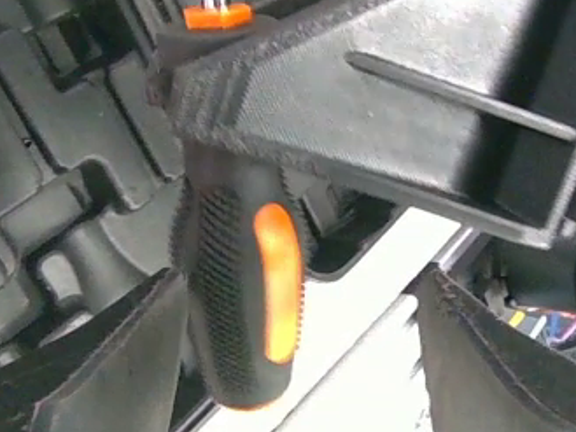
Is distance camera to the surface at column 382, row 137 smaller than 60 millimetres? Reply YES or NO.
NO.
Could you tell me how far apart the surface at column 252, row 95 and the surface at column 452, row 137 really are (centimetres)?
Best guess: 4.4 centimetres.
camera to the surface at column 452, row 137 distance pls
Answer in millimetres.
The depth is 141 millimetres.
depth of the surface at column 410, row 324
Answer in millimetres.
The camera is 426 millimetres from the surface at column 410, row 324.
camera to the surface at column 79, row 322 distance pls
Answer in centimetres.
Somewhere near 25.3 centimetres.
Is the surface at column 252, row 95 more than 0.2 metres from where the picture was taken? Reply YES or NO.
NO.
